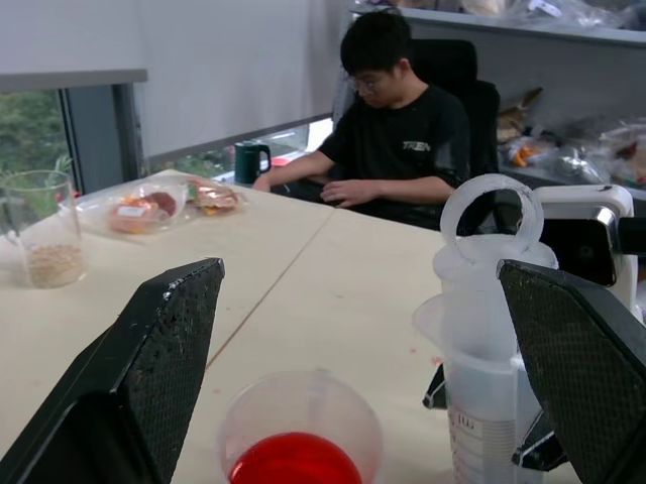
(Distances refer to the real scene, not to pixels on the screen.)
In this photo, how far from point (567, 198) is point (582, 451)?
0.149 m

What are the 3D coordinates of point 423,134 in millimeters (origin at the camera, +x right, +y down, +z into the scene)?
(265, -294, 1045)

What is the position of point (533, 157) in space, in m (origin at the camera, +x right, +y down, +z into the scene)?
(0.779, -0.328, 1.461)

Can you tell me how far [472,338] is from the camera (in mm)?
136

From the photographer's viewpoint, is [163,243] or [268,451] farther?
[163,243]

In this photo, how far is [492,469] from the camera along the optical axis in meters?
0.169

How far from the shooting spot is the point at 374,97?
1.034 meters

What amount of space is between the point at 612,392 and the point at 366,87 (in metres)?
1.049

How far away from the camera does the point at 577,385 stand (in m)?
0.071

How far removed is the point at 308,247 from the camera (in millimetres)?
617

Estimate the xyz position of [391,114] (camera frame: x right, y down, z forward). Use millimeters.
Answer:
(184, -355, 1068)

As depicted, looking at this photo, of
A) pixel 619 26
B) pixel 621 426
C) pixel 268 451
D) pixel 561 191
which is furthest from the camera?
pixel 619 26

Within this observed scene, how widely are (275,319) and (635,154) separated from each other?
1.523m

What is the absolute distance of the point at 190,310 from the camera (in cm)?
8.1

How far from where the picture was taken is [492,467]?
168 mm

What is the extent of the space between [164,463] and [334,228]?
63.3 cm

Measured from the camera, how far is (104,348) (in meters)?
0.062

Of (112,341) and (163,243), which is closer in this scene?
(112,341)

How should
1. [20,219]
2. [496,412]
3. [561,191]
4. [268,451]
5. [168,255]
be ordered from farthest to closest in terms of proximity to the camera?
[168,255]
[20,219]
[268,451]
[561,191]
[496,412]

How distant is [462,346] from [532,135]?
5.643 feet

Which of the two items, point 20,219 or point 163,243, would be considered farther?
point 163,243

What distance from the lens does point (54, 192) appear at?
428 millimetres

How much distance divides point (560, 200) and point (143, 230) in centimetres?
53.2
